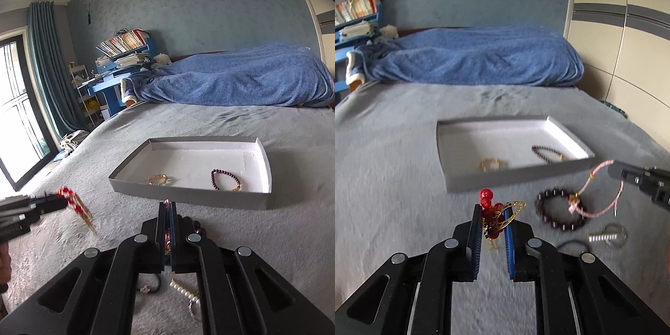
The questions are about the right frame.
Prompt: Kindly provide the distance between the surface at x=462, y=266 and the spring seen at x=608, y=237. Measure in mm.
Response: 247

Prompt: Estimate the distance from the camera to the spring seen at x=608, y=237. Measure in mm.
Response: 219

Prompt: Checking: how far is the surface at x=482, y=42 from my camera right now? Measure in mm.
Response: 863

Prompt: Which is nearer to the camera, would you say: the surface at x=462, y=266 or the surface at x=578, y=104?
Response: surface at x=462, y=266

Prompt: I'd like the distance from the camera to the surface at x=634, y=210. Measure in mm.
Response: 268

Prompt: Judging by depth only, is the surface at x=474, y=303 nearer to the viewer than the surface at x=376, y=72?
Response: Yes.

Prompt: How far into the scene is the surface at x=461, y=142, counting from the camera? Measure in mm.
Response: 360

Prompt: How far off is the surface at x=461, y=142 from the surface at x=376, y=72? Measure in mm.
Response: 730

